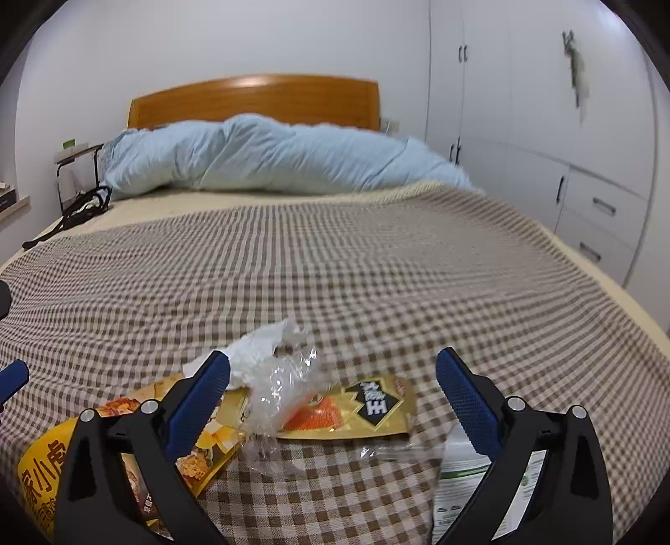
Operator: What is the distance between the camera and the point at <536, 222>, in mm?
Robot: About 458 mm
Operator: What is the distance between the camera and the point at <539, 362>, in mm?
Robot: About 177 mm
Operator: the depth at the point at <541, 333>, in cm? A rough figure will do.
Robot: About 21 cm
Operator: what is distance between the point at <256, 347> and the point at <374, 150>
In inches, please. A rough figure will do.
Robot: About 25 in
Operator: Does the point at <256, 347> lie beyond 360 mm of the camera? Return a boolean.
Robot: False
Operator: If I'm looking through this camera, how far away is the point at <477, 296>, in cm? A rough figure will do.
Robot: About 26 cm
